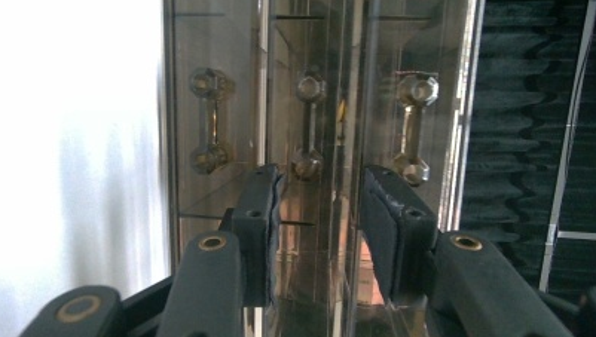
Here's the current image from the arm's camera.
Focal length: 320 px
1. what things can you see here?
see-through drawers, clear handles, black gripper fingers
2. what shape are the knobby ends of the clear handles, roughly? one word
round
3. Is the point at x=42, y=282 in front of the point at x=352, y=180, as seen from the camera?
Yes.
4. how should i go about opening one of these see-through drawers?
grip the handle and pull gently
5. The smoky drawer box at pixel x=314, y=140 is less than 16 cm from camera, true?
Yes.
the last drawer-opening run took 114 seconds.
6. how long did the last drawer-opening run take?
it took 114 seconds.
